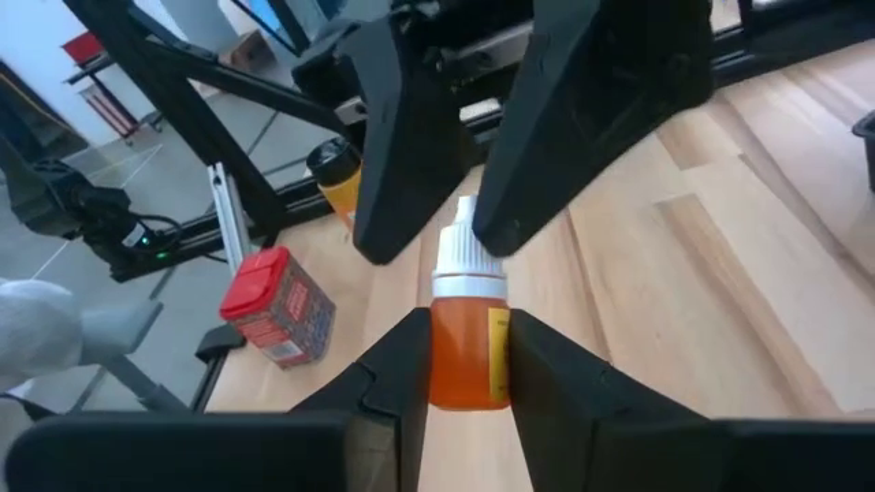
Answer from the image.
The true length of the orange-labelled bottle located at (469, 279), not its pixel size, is 5 cm.
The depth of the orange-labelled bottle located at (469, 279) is 10 cm.
